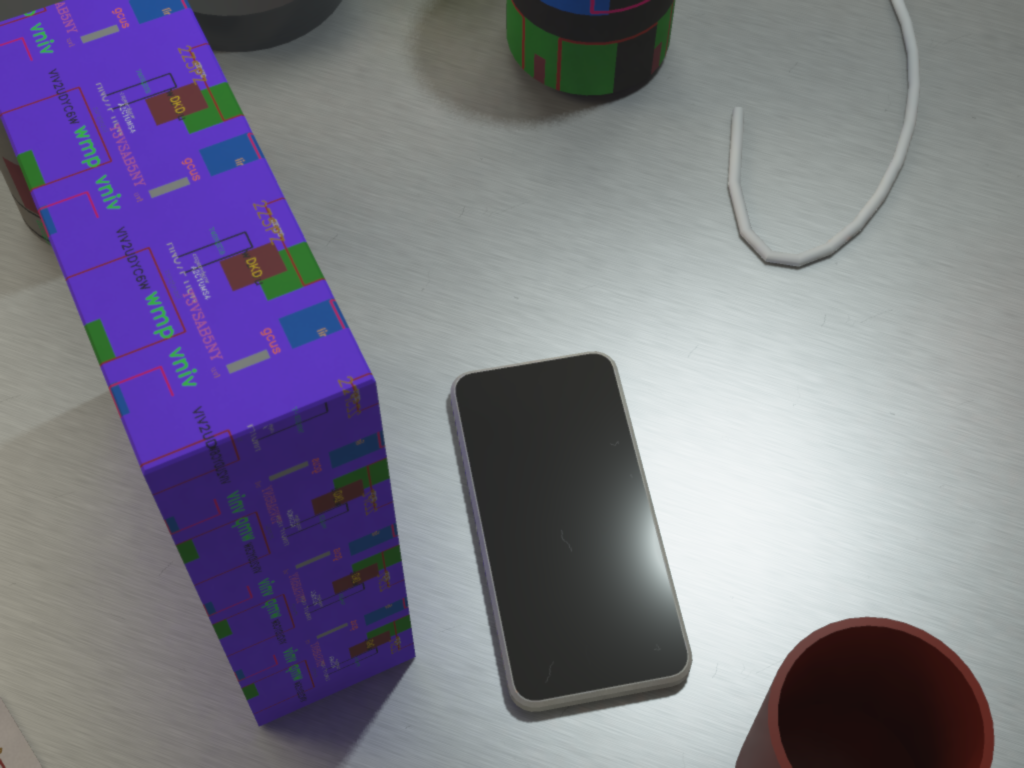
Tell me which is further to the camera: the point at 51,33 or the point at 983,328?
the point at 983,328

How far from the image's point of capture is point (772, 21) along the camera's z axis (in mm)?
724

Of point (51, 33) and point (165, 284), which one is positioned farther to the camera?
point (51, 33)

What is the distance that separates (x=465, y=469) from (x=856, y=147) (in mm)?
235

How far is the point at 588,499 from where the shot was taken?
23.42 inches

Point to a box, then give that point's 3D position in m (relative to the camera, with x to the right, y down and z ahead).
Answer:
(213, 341), at (-0.076, -0.011, 0.397)

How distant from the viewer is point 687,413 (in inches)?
24.51

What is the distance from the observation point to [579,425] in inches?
24.03

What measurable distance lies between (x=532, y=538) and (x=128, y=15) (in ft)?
0.803

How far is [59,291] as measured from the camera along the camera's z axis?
0.649 m

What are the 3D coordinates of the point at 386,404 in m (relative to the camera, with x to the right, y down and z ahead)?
(-0.050, 0.008, 0.624)

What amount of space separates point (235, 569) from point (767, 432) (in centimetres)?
25.3

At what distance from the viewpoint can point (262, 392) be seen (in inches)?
15.33

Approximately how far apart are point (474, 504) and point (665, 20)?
0.770 feet

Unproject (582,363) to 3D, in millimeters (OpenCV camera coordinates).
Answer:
(28, -8, 624)

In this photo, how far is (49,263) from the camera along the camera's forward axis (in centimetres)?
65.6

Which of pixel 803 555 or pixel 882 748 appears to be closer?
pixel 882 748

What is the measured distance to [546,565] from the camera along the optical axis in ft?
1.908
